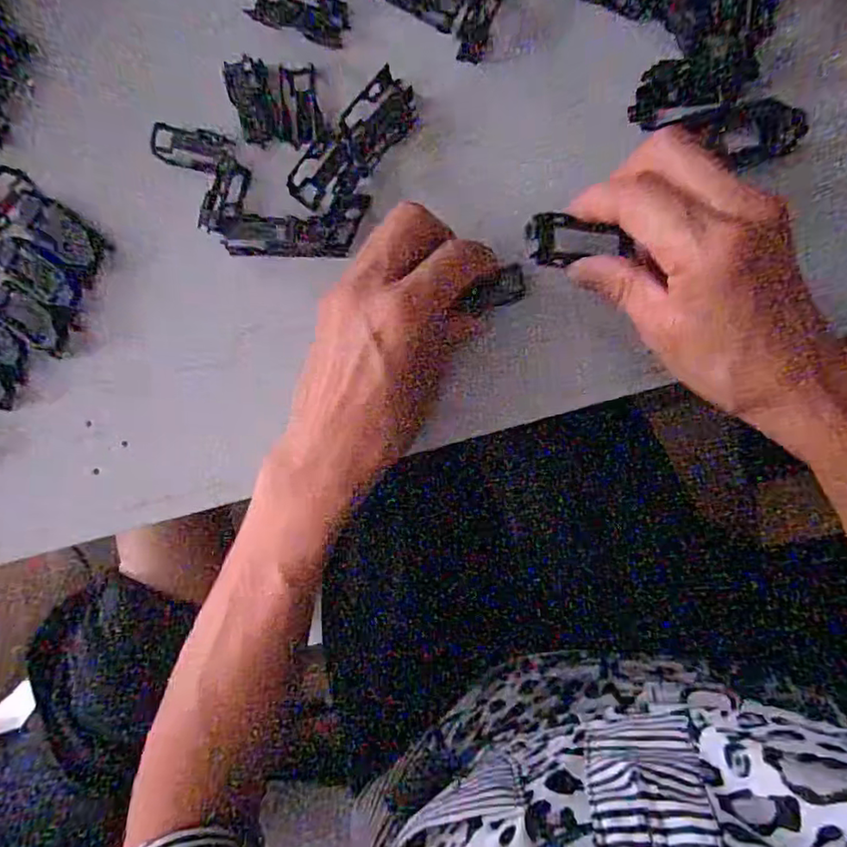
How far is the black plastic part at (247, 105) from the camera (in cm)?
30.3
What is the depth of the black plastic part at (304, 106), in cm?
30.3
